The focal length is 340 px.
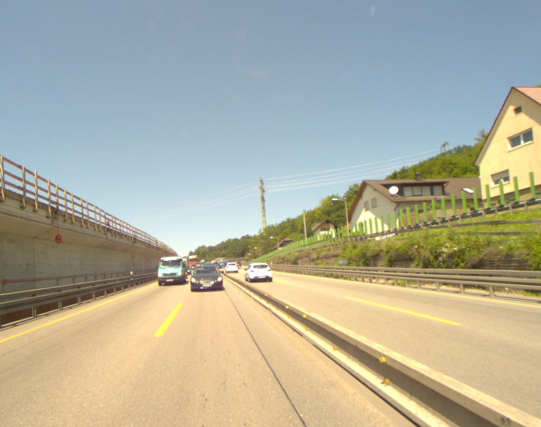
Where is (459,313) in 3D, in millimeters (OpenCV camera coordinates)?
(5155, 2881, 10400)

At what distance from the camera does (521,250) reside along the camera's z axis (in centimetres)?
1433

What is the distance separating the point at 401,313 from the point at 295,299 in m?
4.64

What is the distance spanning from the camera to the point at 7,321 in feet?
30.1

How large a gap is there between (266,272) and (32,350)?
60.0 ft

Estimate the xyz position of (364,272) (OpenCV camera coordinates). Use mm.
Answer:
(5481, 3750, 21985)

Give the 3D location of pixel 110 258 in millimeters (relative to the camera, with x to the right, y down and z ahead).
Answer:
(-15102, 4056, 29757)

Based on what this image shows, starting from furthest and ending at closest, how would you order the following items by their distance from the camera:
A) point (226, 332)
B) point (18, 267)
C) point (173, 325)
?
point (18, 267) → point (173, 325) → point (226, 332)

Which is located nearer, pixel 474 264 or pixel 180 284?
pixel 474 264

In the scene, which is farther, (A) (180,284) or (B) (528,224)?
(A) (180,284)

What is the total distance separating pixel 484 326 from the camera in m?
8.39

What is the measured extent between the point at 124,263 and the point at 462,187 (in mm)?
45450

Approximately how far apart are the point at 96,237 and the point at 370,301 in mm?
19726

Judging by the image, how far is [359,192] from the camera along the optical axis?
54487 mm

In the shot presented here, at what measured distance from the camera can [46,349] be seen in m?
6.06

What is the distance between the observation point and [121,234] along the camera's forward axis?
1207 inches

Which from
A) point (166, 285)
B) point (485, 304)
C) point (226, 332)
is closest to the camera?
point (226, 332)

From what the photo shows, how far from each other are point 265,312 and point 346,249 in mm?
18794

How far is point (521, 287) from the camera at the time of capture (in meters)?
11.8

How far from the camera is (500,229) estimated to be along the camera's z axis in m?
17.5

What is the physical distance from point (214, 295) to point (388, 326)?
10.2 m

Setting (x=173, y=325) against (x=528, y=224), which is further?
(x=528, y=224)

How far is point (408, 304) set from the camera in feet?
40.1
